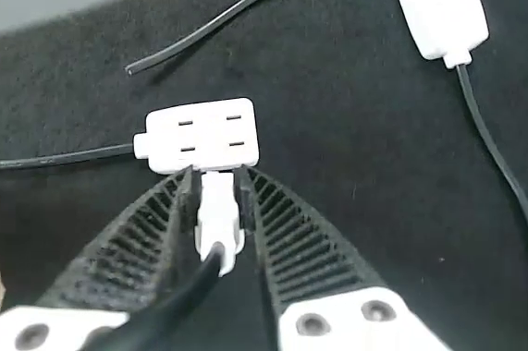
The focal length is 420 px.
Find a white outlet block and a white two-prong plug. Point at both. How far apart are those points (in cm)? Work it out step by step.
White outlet block: at (202, 134), depth ≈ 18.2 cm
White two-prong plug: at (217, 222), depth ≈ 11.9 cm
Difference across the image ≈ 2.6 cm
Depth difference = 18.2 - 11.9 = 6.3 cm
Total distance = sqrt(difference across the image^2 + depth difference^2) = sqrt(2.6^2 + 6.3^2) = 6.8 cm
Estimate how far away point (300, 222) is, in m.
0.104
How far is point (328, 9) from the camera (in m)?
0.220
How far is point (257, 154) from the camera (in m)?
0.181
